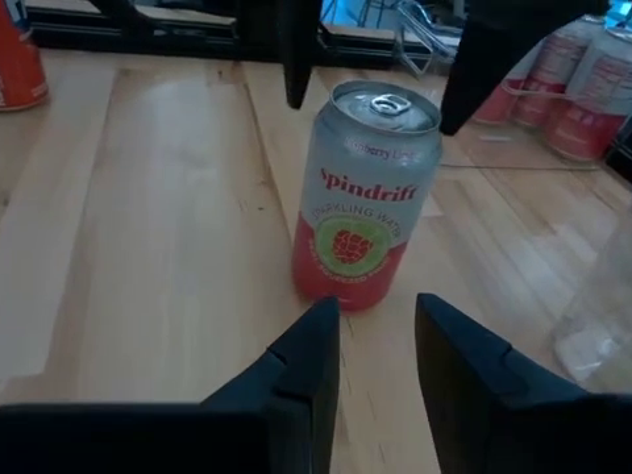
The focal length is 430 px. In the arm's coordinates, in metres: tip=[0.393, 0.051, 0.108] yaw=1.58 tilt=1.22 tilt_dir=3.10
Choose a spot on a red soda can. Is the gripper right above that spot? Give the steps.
Red soda can: at (619, 66)
Going straight down, the gripper lands: below the picture
Gap right in the picture ≈ 0.269 m
Gap up in the picture ≈ 0.342 m
Picture right, in the arm's axes = (cos(yaw), sin(yaw)) = (cos(1.58), sin(1.58)) = (-0.009, 1.000)
Picture up, in the arm's axes = (-sin(yaw), cos(yaw)) = (-1.000, -0.009)
Move = gap right * picture right + gap up * picture up = 0.269 * (-0.009, 1.000) + 0.342 * (-1.000, -0.009) = (-0.344, 0.266) m
Target = tip + move = (0.393, 0.051) + (-0.344, 0.266) = (0.049, 0.317) m
Length of the move = sqrt((-0.344)^2 + 0.266^2) = 0.435 m
Lined up (within 0.02 m)? 0.435 >= 0.02, so no
